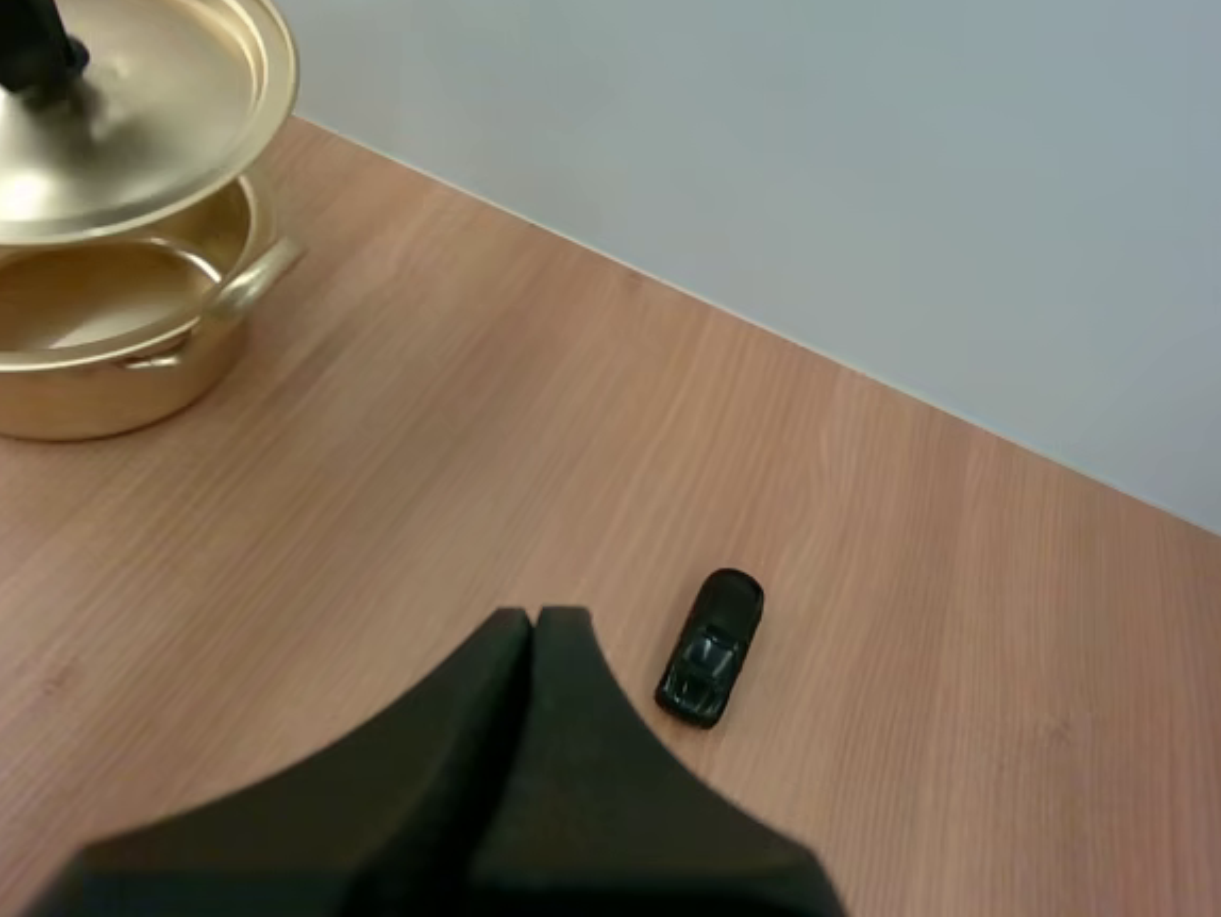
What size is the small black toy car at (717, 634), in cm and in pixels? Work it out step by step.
Real size ≈ 6.4 cm
Edges: (682, 717), (744, 574)
Size in pixels = √((744 - 682)² + (717 - 574)²) = 156 px
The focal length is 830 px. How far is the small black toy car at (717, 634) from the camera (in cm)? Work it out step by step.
Distance from the camera = focal length × real size / size in pixels = 830 × 6.4 / 156 = 34.1 cm
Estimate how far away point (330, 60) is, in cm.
46.3
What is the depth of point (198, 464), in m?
0.34
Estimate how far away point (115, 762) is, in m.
0.27
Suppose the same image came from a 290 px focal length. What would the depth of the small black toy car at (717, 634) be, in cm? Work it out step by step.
Distance from the camera = focal length × real size / size in pixels = 290 × 6.4 / 156 = 11.9 cm
